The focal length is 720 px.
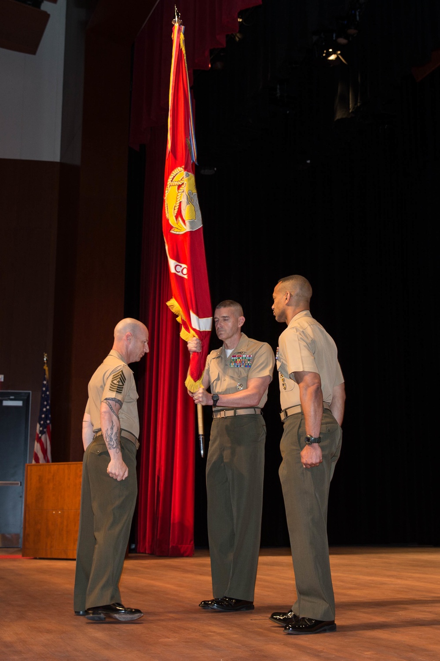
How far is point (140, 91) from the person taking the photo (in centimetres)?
741

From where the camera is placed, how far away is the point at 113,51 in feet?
25.0

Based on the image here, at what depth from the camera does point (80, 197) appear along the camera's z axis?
24.0 ft

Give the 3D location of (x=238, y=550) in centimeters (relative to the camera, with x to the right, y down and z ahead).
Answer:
(9, 105, 345)

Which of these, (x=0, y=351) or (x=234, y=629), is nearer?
(x=234, y=629)

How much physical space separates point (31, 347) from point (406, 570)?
4.83 metres

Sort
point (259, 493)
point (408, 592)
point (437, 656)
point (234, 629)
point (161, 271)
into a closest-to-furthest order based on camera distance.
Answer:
point (437, 656) < point (234, 629) < point (259, 493) < point (408, 592) < point (161, 271)

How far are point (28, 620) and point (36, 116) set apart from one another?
701 centimetres

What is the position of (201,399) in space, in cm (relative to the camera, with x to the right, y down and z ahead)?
(-9, 34, 362)

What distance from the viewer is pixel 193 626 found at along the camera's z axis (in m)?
3.05

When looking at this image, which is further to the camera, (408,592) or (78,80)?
(78,80)

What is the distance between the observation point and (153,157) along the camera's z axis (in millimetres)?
7773

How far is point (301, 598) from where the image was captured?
2.89 m

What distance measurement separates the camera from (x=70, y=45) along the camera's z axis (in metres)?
8.56

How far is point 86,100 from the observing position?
7488 millimetres

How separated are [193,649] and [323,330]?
139 centimetres

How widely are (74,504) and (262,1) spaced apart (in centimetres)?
461

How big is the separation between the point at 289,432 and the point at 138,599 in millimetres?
1486

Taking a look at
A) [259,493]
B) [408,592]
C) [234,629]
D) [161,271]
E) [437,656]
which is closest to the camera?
[437,656]

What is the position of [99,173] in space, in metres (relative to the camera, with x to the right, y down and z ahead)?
(-1.24, -1.62, 7.44)

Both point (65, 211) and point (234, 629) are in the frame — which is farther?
point (65, 211)

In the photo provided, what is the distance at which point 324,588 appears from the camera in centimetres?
285

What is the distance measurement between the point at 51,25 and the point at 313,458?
790cm
